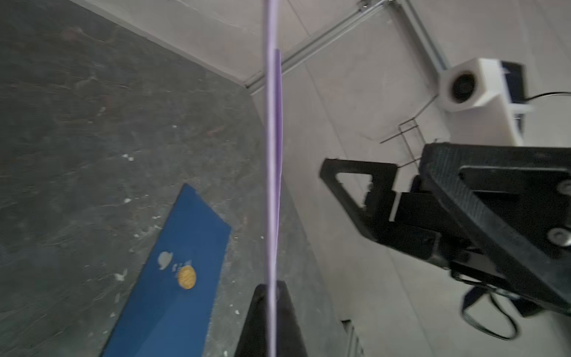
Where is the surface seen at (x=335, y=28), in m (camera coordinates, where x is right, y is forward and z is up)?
(0.137, 0.682, 0.397)

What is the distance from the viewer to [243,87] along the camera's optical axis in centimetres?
70.0

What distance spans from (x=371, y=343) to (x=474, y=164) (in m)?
0.782

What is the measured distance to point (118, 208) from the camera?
0.261 meters

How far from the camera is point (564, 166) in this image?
0.350ft

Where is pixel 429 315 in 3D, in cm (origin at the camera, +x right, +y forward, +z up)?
(36.5, 68.5, -32.4)

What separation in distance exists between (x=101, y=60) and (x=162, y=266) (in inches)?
10.27

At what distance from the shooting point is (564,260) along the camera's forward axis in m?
0.104

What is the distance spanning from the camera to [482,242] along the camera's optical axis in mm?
106

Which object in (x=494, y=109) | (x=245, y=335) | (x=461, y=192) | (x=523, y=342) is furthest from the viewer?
(x=523, y=342)

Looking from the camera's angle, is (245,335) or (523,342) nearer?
(245,335)

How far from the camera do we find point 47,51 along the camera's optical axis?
9.62 inches

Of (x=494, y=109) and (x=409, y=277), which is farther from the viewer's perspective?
(x=409, y=277)

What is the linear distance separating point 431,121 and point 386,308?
48.0 cm

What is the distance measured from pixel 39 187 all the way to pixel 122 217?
76 millimetres

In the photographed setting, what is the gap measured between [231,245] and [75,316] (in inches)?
8.69

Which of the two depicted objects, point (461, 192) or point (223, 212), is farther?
point (223, 212)

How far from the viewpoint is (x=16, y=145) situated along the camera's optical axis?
0.652 ft

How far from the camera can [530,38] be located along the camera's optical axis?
0.561m

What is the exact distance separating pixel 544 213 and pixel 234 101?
590 mm

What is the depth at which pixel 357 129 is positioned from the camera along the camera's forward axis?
2.322 ft

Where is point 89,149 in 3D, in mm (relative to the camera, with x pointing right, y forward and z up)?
(-212, 253, 30)

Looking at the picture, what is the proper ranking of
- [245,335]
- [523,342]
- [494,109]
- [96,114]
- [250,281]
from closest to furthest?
[245,335], [494,109], [96,114], [250,281], [523,342]
